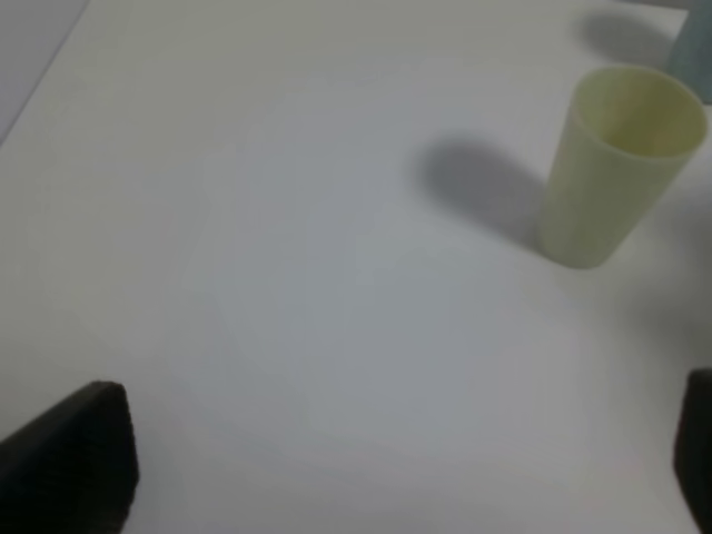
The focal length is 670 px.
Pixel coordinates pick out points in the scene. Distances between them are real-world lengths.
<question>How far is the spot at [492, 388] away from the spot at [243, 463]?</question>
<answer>about 12.6 centimetres</answer>
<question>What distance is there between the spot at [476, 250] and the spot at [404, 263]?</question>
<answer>about 4.5 centimetres</answer>
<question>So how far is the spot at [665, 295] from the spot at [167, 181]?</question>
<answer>about 29.8 centimetres</answer>
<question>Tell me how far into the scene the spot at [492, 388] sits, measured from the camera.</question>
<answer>about 33.7 centimetres</answer>
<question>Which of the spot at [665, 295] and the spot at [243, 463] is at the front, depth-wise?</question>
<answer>the spot at [243, 463]</answer>
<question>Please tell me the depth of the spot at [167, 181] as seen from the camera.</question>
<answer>about 41.1 centimetres</answer>
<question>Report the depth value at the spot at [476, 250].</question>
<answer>about 39.4 centimetres</answer>
